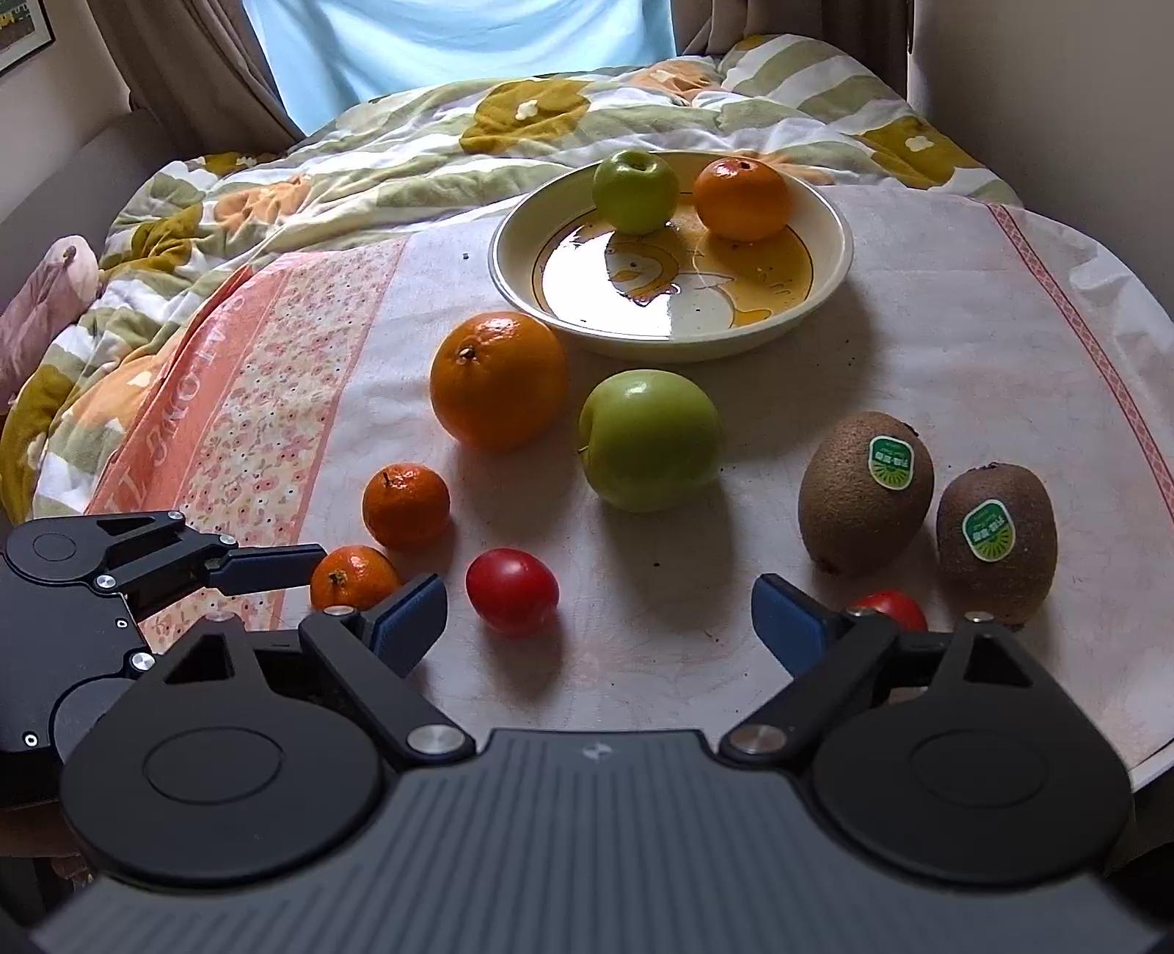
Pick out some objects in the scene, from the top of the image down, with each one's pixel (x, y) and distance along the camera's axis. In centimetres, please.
brown curtain: [875, 33], 92.1 cm
floral bed comforter: [387, 166], 87.2 cm
green apple: [635, 191], 28.5 cm
orange fruit: [737, 199], 27.2 cm
white yellow plate: [679, 291], 28.2 cm
white pink tablecloth: [999, 333], 24.3 cm
orange fruit: [498, 380], 21.2 cm
green apple: [651, 440], 18.7 cm
orange fruit: [406, 506], 20.4 cm
brown kiwi: [851, 524], 16.7 cm
orange fruit: [359, 577], 18.6 cm
brown kiwi: [1016, 577], 14.0 cm
red cherry tomato: [513, 592], 18.1 cm
red cherry tomato: [900, 607], 15.2 cm

